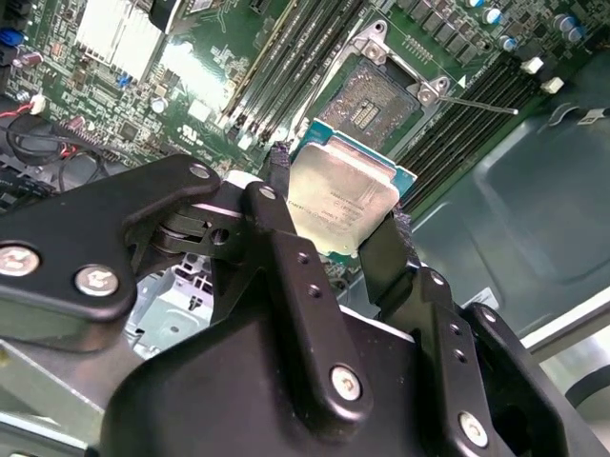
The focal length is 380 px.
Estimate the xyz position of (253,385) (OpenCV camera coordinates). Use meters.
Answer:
(-0.008, 0.026, 0.061)

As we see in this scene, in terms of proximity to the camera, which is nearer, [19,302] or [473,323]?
[19,302]

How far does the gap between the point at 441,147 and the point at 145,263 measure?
0.232 meters

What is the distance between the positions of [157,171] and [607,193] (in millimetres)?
207

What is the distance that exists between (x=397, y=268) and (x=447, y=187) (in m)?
0.185

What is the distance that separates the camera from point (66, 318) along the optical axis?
0.055 m

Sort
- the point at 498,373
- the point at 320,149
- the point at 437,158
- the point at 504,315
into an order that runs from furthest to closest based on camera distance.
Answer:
the point at 437,158 → the point at 504,315 → the point at 320,149 → the point at 498,373

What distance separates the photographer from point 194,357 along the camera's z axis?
0.198 ft

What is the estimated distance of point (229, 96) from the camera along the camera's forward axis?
0.262 m

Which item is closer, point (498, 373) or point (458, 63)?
point (498, 373)

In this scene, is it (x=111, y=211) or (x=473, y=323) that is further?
(x=473, y=323)

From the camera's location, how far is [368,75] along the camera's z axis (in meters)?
0.246

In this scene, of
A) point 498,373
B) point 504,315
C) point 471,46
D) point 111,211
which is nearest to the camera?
point 111,211

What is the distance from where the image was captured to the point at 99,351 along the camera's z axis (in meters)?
0.062

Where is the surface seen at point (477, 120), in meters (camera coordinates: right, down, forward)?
(0.120, -0.073, 0.260)

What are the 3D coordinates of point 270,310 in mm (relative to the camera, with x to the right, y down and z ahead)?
(-7, 17, 77)

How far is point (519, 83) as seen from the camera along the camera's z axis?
0.797 ft

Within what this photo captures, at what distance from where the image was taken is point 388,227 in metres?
0.146

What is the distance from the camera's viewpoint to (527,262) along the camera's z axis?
201mm

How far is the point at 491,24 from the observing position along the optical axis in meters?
0.227

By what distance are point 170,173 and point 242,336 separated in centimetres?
4.9

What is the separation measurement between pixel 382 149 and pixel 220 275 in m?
0.199

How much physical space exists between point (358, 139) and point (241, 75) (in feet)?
0.301
